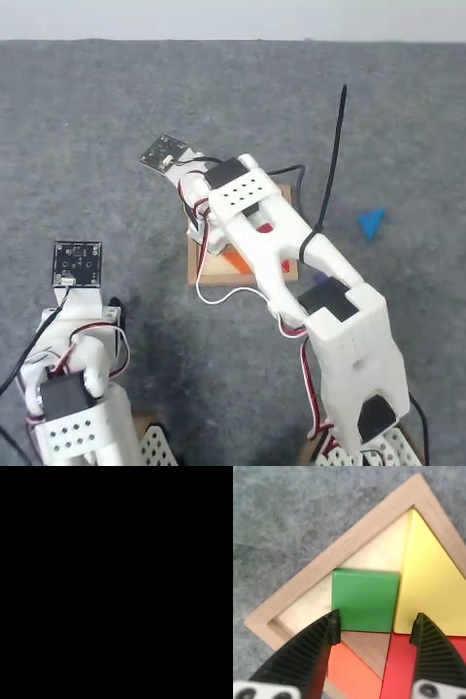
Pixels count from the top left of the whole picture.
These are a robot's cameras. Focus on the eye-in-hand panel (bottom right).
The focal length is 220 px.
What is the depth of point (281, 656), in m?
0.089
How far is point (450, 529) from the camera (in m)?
0.117
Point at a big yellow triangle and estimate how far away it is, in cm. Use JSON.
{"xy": [437, 592], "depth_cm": 12.7}
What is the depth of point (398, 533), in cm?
12.1
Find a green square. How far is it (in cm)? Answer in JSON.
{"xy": [366, 600], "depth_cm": 12.7}
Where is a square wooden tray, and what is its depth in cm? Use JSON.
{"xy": [346, 548], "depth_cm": 11.8}
